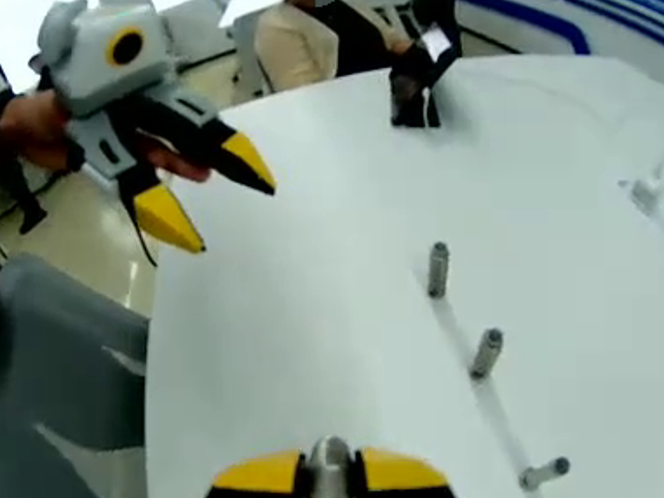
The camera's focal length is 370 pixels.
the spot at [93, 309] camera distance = 11.6 in.
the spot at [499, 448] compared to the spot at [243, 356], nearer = The spot at [499, 448].
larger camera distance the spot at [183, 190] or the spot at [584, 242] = The spot at [183, 190].
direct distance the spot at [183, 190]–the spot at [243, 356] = 11.8 in.
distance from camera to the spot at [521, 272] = 12.0 in.
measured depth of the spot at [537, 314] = 10.7 in.
